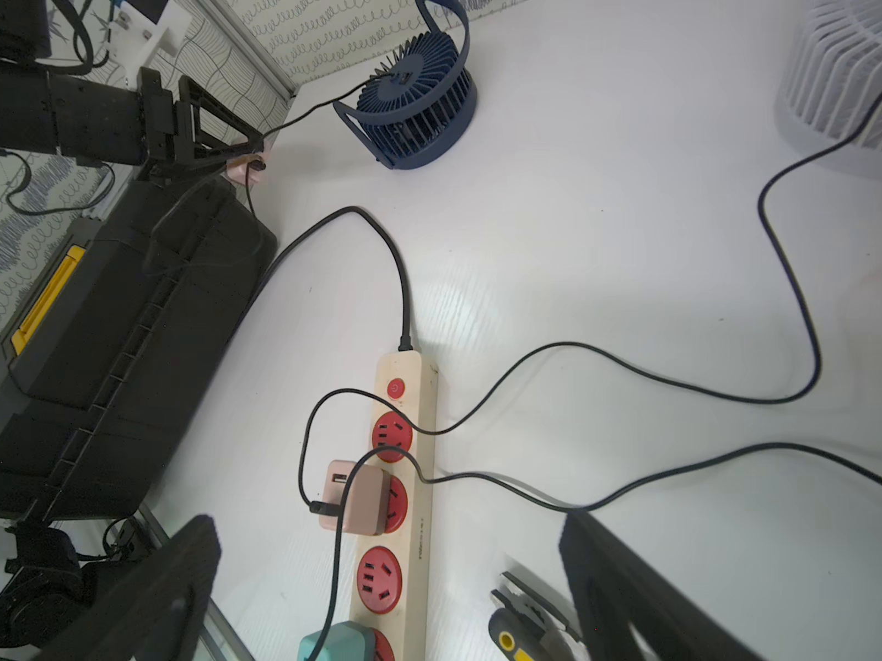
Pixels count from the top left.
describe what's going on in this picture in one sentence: a gripper is over a white table with a power strip, some black cables, a small fan, a hand tool and a big black case, with another robot arm off to the side.
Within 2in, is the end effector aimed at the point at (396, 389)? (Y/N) N
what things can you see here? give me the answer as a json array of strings ["power strip", "pink usb charger", "teal plug", "blue desk fan", "black case", "black cables", "white plastic basket", "grey and yellow hand tool", "black robot arm", "gripper fingers", "white table", "patterned wall covering"]
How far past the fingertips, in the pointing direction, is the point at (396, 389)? Roughly 7.6in ahead of the tips.
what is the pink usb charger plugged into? it's plugged into one of the red sockets on the cream power strip.
